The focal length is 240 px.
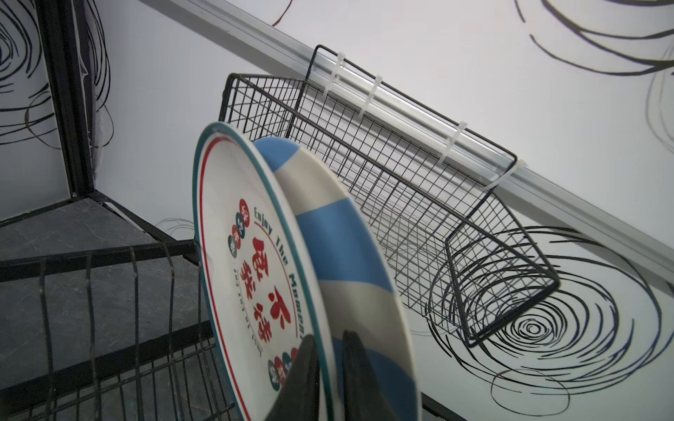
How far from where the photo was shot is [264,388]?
15.7 centimetres

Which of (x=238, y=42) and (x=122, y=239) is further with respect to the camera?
(x=122, y=239)

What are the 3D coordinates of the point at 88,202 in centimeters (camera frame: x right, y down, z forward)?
(-50.1, -1.3, 49.0)

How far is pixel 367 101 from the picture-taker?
285 mm

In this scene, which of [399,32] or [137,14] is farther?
[137,14]

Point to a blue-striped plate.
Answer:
(339, 233)

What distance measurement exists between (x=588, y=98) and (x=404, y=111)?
0.190 metres

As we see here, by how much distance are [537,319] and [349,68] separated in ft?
1.497

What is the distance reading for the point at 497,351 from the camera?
1.369 feet

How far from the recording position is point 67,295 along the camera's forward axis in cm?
35.7

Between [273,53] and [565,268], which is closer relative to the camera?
[273,53]

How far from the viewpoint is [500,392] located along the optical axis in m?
0.446

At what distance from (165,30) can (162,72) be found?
60 mm

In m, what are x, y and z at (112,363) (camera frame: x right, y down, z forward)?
(-0.262, 0.174, 0.284)

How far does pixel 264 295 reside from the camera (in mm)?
149

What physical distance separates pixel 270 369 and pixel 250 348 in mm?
28

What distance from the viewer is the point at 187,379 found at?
1.116 ft

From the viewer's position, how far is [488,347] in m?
0.420
